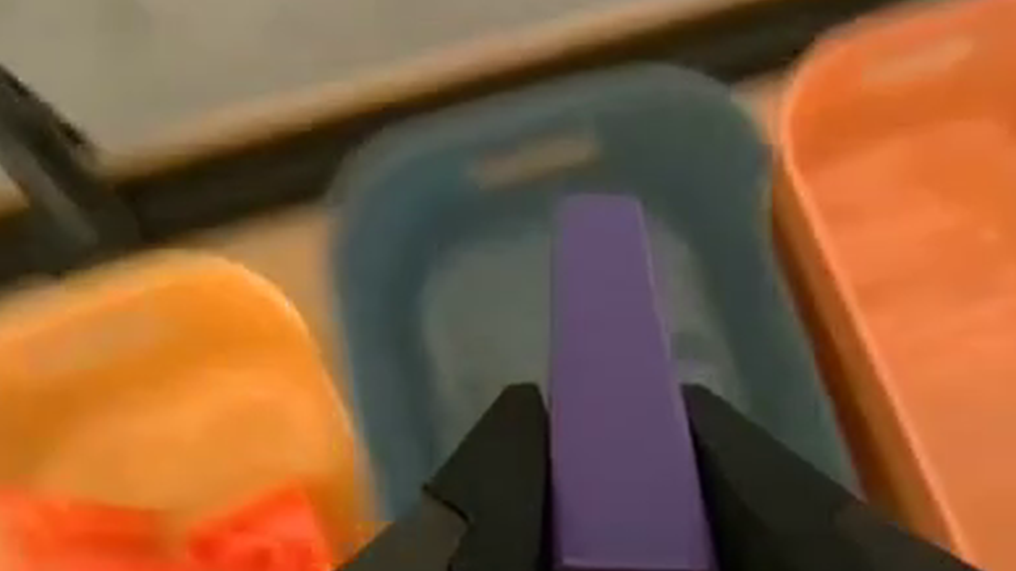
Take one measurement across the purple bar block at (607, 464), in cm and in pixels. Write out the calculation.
Physical span ≈ 1.5 cm
Edge pixels: (551, 464), (695, 464)
Span in the image = 695 − 551 = 144 px
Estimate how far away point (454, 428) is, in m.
0.23
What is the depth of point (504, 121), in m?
0.21
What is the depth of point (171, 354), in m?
0.21
